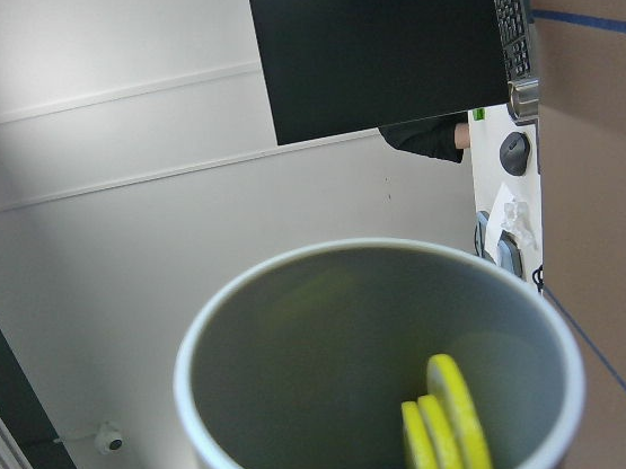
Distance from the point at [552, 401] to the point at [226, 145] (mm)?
approx. 2579 mm
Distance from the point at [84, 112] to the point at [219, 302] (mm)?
approx. 2730 mm
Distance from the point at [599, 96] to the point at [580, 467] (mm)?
approx. 597 mm
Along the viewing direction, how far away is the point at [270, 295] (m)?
approx. 0.133 m
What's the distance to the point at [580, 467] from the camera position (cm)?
approx. 81.0 cm
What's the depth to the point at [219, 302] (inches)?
approx. 4.7 in
